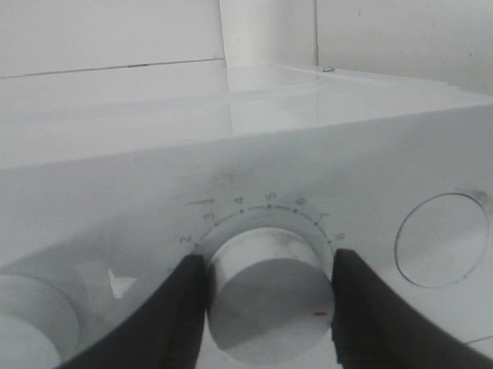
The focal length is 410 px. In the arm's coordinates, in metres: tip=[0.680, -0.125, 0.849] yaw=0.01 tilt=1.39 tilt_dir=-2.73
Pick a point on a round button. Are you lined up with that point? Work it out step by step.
Round button: pixel (444, 240)
Going straight down, the gripper lands at: (263, 286)
Gap right in the image ≈ -0.007 m, ignoring height (the point only appears right of the landing spot because of the viewpoint)
Gap up in the image ≈ -0.003 m
Image right, in the arm's axes = (cos(yaw), sin(yaw)) = (cos(0.01), sin(0.01)) = (1.000, 0.010)
Image up, in the arm's axes = (-sin(yaw), cos(yaw)) = (-0.010, 1.000)
Move = gap right × image right + gap up × image up = -0.007 × (1.000, 0.010) + (-0.003) × (-0.010, 1.000) = (-0.007, -0.003) m
Goal = tip + move = (0.680, -0.125) + (-0.007, -0.003) = (0.673, -0.128) m
Distance to move = √((-0.007)² + (-0.003)²) = 0.008 m
Lined up (within 0.02 m)? 0.008 < 0.02, so yes
